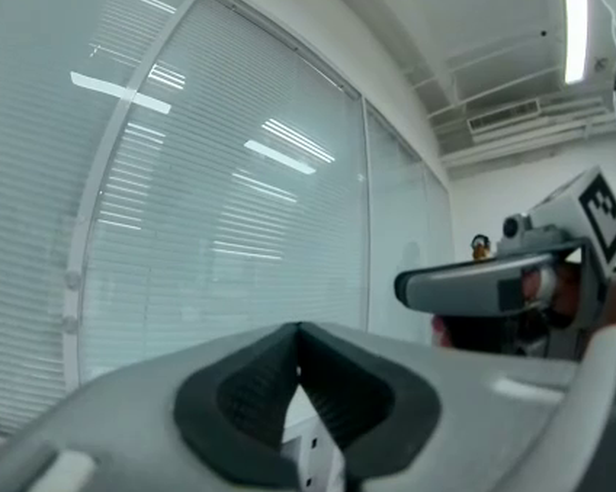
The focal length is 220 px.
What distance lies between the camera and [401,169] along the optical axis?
5.984 feet

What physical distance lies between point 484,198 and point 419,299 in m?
4.223

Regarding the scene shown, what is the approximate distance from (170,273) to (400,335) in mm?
1629

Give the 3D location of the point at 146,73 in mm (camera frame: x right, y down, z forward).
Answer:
(-520, -555, 465)

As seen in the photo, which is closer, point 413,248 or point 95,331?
point 95,331

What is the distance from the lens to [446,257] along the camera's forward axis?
2768 mm

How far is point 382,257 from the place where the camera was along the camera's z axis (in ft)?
4.685

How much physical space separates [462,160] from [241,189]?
150.77 inches

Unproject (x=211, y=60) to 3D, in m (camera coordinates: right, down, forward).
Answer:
(-0.373, -0.737, 0.635)

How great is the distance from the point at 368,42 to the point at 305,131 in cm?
189.5

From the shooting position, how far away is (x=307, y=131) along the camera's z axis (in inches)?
39.08

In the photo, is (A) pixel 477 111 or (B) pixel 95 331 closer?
(B) pixel 95 331

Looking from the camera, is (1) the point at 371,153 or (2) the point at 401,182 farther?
(2) the point at 401,182

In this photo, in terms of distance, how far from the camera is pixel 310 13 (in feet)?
3.605

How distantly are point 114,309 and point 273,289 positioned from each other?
20.63 inches

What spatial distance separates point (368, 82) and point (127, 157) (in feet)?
6.302

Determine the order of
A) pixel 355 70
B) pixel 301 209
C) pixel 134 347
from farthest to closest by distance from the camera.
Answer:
pixel 355 70
pixel 301 209
pixel 134 347

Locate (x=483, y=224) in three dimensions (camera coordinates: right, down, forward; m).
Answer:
(2.820, -0.274, 3.082)

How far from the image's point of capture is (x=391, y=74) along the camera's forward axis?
2070mm

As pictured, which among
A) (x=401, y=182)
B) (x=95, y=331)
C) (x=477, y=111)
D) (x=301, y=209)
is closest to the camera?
(x=95, y=331)

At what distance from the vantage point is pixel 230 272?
0.693m

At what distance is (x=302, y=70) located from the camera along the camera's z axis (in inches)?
39.69

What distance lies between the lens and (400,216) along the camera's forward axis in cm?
169.3
